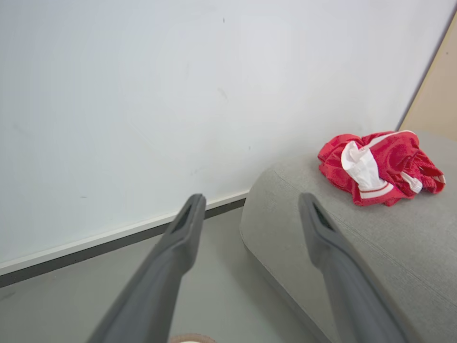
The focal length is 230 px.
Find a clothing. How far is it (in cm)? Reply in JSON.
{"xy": [376, 166], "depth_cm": 42.4}
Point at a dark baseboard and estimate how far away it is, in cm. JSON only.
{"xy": [4, 280], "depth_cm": 51.6}
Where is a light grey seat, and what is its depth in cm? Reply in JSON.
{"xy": [448, 246], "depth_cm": 37.2}
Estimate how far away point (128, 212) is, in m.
0.64
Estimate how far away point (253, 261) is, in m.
0.65
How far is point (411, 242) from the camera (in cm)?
38.0
